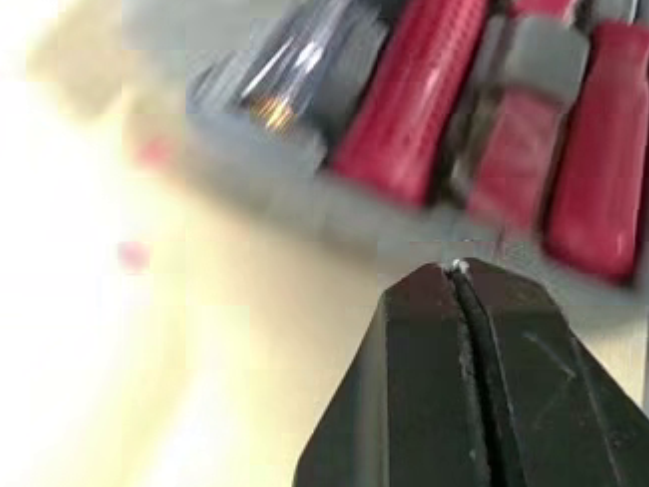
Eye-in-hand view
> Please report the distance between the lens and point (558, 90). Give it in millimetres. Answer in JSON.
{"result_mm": 199}
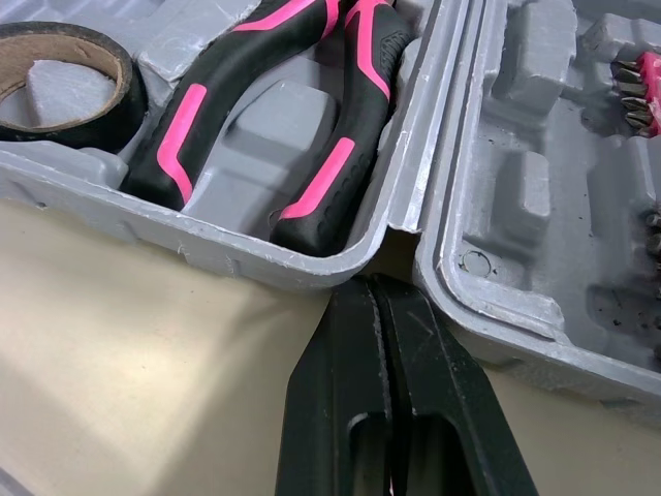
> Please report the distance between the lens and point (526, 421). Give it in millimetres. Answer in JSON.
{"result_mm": 87}
